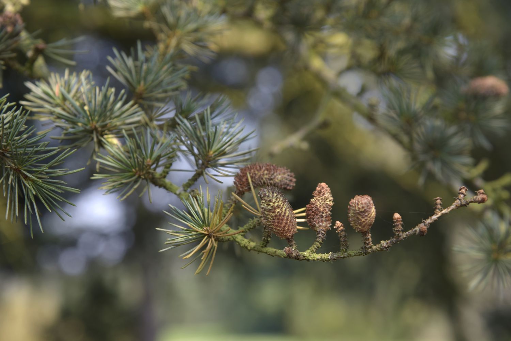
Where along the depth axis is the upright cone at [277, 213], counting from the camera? Around 32.0 centimeters
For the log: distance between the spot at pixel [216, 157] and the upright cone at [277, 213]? Around 7.7 centimeters
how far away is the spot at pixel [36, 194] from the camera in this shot Around 36.4 centimeters
